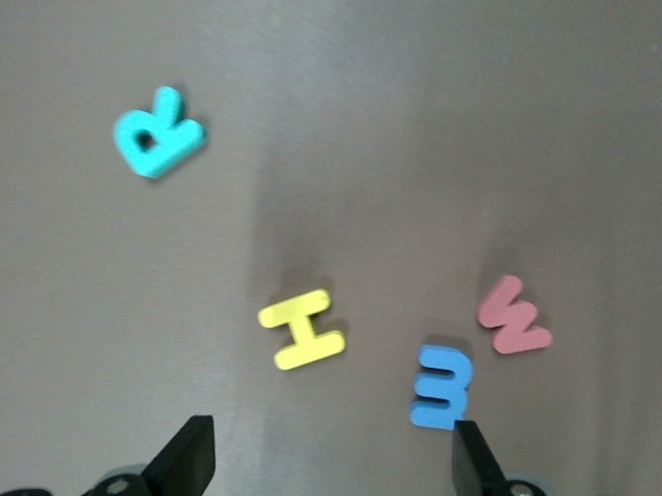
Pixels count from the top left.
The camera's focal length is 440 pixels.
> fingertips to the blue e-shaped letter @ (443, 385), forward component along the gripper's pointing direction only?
roughly 0.03 m
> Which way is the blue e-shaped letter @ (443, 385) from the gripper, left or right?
right
